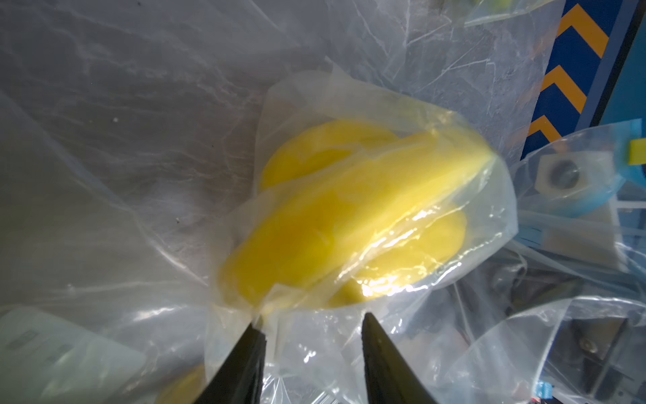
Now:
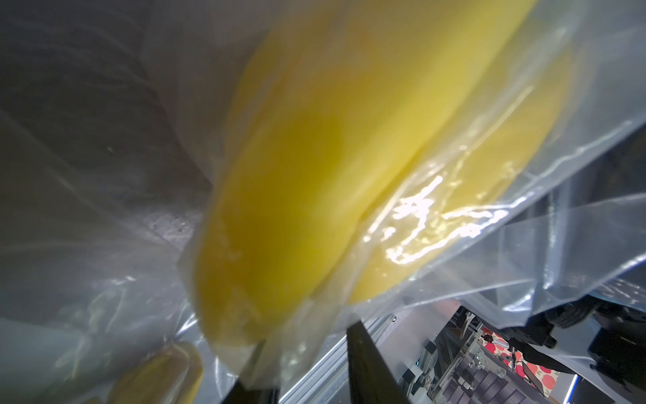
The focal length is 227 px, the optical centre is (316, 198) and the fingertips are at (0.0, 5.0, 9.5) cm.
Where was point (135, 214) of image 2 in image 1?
[187, 261]
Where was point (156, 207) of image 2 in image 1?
[201, 257]
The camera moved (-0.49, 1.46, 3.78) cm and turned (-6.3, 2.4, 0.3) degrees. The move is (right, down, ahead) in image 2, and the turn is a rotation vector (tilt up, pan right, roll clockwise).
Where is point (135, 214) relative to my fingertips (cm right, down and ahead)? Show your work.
In image 1: (187, 261)
Lens distortion: small
With the camera's turn undone = (187, 261) rotated by (6.3, -2.4, -0.3) degrees = (178, 237)
Disparity in x = 178 - 135 = 43 px
Pixels from centre = 178 - 316 = -138 px
Depth = (focal length · move right - pixels from centre · move ahead) / disparity = (227 · (-0.49) - (-138) · 3.78) / 43 = (-111.23 - (-521.64)) / 43 = 410.41 / 43 = 9.5 cm
Right of the camera = (x - centre x) · depth / focal length = (135 - 316) · 9.5 / 227 = -7.6 cm
Down from the camera = (y - centre y) · depth / focal length = (214 - 198) · 9.5 / 227 = 0.7 cm
Offset = (right, down, depth) - fingertips = (-7.6, 0.7, 9.5) - (0.0, 5.0, 9.5) = (-7.6, -4.3, 0.0) cm
Is that point where the fingertips would close? no
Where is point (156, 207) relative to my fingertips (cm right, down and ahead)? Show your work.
In image 1: (201, 257)
Lens distortion: small
With the camera's turn undone = (201, 257) rotated by (6.3, -2.4, -0.3) degrees = (192, 233)
Disparity in x = 192 - 156 = 36 px
Pixels from centre = 192 - 316 = -124 px
Depth = (focal length · move right - pixels from centre · move ahead) / disparity = (227 · (-0.49) - (-124) · 3.78) / 36 = (-111.23 - (-468.72)) / 36 = 357.49 / 36 = 9.9 cm
Right of the camera = (x - centre x) · depth / focal length = (156 - 316) · 9.9 / 227 = -7.0 cm
Down from the camera = (y - centre y) · depth / focal length = (207 - 198) · 9.9 / 227 = 0.4 cm
Offset = (right, down, depth) - fingertips = (-7.0, 0.4, 9.9) - (0.0, 5.0, 9.5) = (-7.0, -4.6, 0.4) cm
Is that point where the fingertips would close? no
